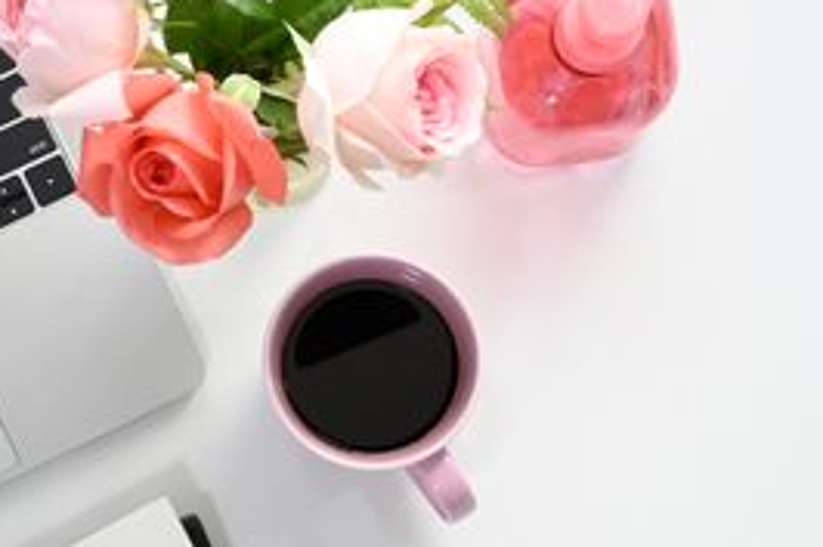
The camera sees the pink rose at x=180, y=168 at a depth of 71.2 centimetres.
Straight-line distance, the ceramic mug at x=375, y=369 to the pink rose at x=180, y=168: 19.2 centimetres.
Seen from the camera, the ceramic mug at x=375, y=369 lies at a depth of 88.3 centimetres.
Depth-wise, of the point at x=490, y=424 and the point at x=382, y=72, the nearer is the point at x=382, y=72.
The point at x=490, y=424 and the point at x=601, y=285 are 7.6 centimetres apart.
